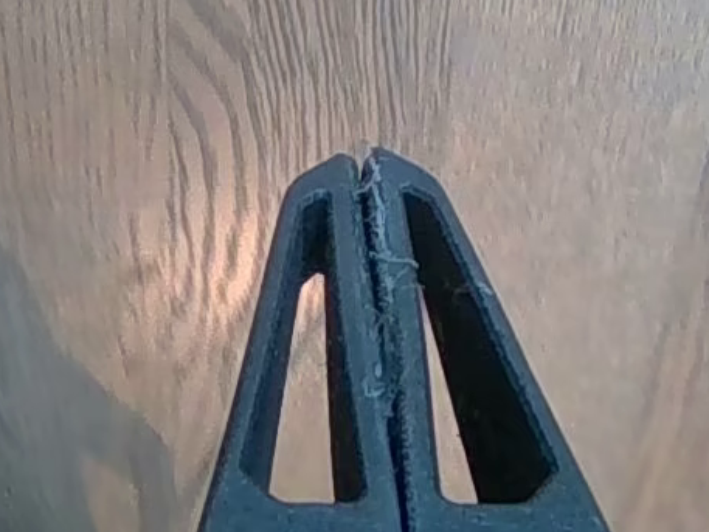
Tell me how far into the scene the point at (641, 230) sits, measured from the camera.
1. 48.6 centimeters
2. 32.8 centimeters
1.

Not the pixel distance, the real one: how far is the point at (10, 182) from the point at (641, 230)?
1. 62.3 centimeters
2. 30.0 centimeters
2.

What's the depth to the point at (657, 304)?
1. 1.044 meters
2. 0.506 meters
2.

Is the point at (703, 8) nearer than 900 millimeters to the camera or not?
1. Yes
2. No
1.

